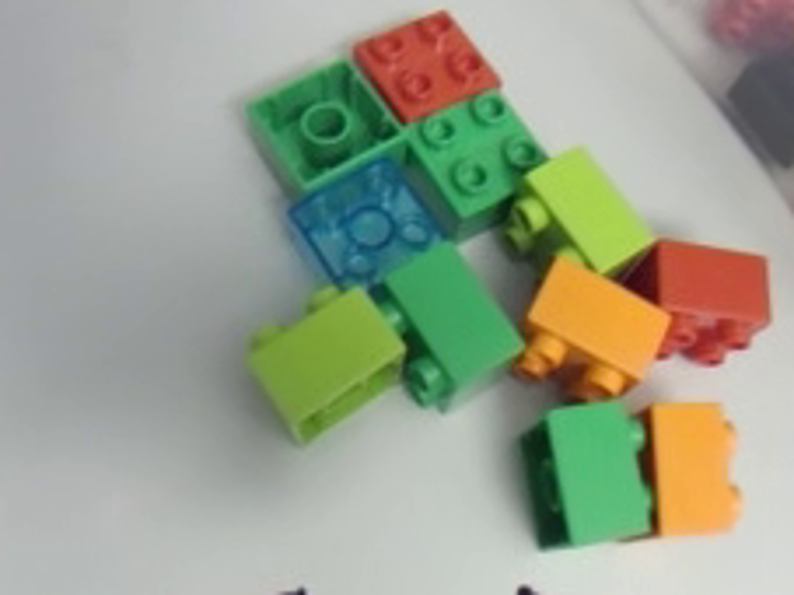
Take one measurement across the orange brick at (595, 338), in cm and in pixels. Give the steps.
Physical span ≈ 3.1 cm
Edges: (530, 308), (647, 362)
Apparent span = sqrt((647 - 530)^2 + (362 - 308)^2) = 129 px
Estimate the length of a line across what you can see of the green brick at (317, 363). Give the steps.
Physical span ≈ 3.0 cm
Edges: (270, 397), (382, 319)
Apparent span = sqrt((382 - 270)^2 + (397 - 319)^2) = 136 px
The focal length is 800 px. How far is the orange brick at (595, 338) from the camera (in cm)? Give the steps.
Distance = focal length * physical span / apparent span = 800 * 3.1 / 129 = 19.2 cm
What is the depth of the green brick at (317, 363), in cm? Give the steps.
Distance = focal length * physical span / apparent span = 800 * 3.0 / 136 = 17.6 cm
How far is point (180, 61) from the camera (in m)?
0.225
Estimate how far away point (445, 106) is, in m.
0.207
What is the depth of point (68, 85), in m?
0.221
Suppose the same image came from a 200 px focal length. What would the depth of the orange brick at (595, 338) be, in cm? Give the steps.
Distance = focal length * physical span / apparent span = 200 * 3.1 / 129 = 4.8 cm
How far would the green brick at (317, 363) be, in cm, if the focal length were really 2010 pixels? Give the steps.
Distance = focal length * physical span / apparent span = 2010 * 3.0 / 136 = 44.3 cm
